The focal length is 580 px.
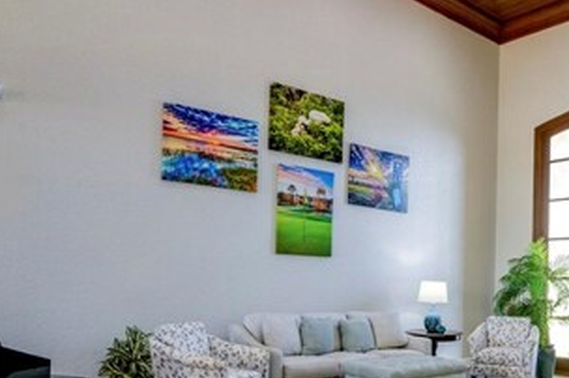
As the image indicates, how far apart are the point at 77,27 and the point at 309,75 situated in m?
2.26

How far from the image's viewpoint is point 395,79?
7280 mm

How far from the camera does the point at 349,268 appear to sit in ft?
21.7

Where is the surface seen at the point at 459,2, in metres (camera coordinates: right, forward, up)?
(2.34, 7.74, 2.46)

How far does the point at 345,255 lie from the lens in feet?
21.6

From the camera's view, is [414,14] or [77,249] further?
[414,14]

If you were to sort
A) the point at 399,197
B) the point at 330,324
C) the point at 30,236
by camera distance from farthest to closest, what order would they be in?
1. the point at 399,197
2. the point at 330,324
3. the point at 30,236

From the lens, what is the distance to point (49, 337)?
4900 mm

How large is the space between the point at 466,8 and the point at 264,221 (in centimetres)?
421

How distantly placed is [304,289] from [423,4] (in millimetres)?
4046

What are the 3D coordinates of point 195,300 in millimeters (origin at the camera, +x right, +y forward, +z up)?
(-793, 5593, -1050)

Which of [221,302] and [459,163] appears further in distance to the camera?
[459,163]

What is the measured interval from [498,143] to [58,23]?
5.77 metres

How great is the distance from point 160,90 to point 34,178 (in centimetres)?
130

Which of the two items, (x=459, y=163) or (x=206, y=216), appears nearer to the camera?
(x=206, y=216)

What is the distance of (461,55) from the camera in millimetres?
8011

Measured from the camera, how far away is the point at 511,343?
19.6 ft

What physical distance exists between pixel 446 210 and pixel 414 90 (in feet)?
5.30

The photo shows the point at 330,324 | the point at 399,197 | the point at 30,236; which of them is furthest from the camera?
the point at 399,197

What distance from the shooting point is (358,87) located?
6929mm

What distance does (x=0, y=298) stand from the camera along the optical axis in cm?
477

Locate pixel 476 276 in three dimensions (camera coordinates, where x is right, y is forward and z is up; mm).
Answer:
(2697, 7790, -1214)

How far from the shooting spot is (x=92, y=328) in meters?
5.08
